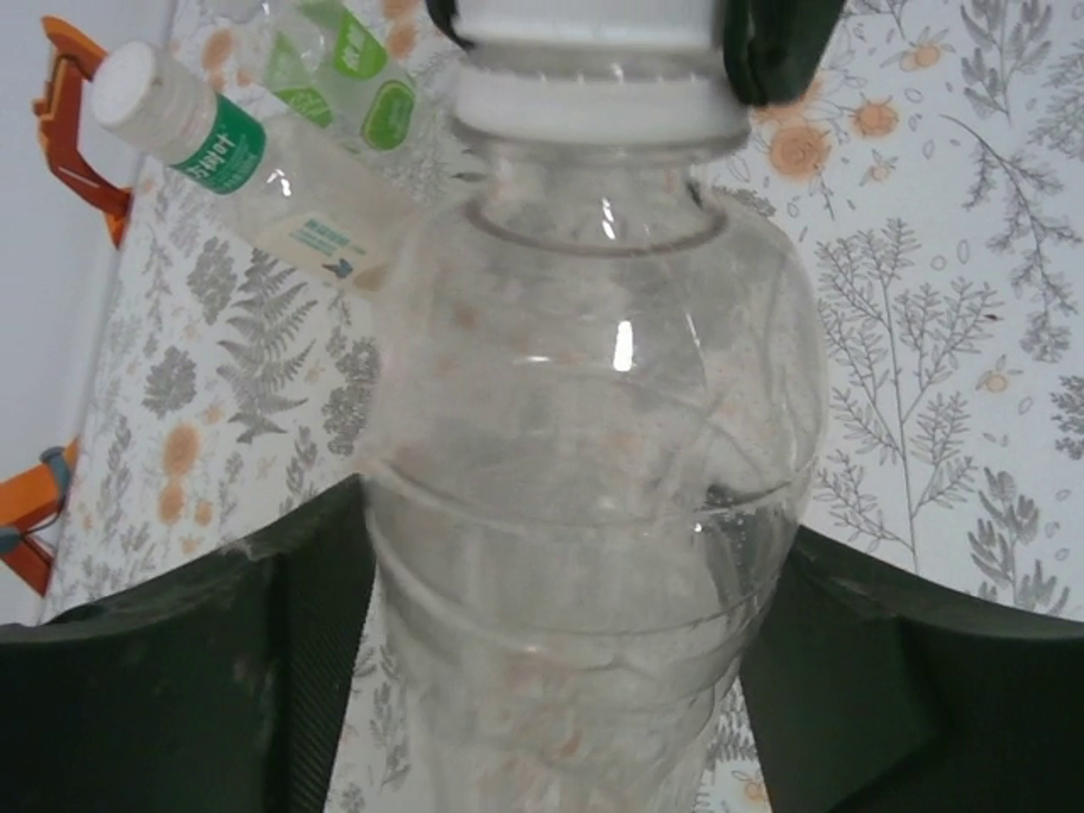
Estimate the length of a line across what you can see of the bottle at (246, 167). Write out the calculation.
Actual size ≈ 5.4 cm
Opposite edges: (221, 202), (286, 113)
Size in the image = √((286 - 221)² + (202 - 113)²) = 110 px
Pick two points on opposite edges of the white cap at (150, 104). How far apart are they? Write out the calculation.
Actual size ≈ 3.8 cm
Opposite edges: (128, 141), (178, 62)
Size in the image = √((178 - 128)² + (141 - 62)²) = 93 px
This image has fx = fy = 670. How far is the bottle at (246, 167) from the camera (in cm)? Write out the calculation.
Distance from the camera = focal length × actual size / size in the image = 670 × 5.4 / 110 = 32.9 cm
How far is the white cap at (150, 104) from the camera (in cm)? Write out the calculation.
Distance from the camera = focal length × actual size / size in the image = 670 × 3.8 / 93 = 27.4 cm
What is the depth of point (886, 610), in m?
0.072
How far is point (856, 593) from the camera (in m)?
0.080
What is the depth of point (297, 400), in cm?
47.1
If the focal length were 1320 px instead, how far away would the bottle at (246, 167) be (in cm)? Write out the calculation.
Distance from the camera = focal length × actual size / size in the image = 1320 × 5.4 / 110 = 64.8 cm
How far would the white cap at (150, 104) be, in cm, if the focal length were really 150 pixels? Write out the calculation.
Distance from the camera = focal length × actual size / size in the image = 150 × 3.8 / 93 = 6.1 cm
